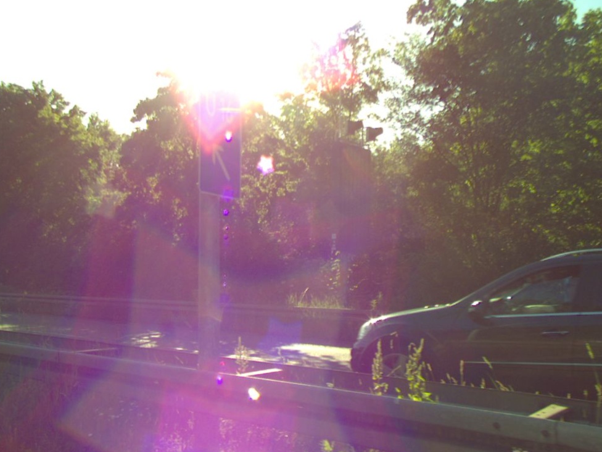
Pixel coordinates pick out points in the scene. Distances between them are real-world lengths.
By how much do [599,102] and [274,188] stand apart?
10850 mm

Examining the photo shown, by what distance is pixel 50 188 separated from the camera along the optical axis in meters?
40.1

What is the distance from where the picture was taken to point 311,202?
36164mm

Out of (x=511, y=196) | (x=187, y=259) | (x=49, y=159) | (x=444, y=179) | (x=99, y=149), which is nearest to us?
(x=511, y=196)

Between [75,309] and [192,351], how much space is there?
11705 mm

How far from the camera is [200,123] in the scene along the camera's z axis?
4.72 meters

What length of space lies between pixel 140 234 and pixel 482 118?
15.5 metres

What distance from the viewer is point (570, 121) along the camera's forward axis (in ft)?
54.9

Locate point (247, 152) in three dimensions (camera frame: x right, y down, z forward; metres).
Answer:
(-2.40, -3.14, 27.11)

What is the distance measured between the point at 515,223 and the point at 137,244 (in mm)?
14569

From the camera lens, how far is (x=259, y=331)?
16967mm

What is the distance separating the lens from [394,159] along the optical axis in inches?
697

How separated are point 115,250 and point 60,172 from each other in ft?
33.3

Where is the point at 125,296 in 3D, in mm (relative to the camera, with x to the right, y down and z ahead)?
(-7223, 2794, 24522)

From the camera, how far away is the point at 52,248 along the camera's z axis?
103 ft

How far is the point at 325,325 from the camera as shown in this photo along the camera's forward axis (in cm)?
1599

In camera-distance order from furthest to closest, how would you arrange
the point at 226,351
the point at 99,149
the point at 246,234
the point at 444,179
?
the point at 444,179, the point at 99,149, the point at 246,234, the point at 226,351

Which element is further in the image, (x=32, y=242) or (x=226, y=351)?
(x=32, y=242)

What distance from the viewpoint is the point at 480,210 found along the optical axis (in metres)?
17.3

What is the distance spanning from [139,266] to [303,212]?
22.6 m

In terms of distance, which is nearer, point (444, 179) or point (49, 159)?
point (49, 159)

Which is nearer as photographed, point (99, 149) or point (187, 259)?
point (187, 259)

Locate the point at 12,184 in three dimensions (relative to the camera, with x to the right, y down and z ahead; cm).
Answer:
(-1743, -246, 3544)
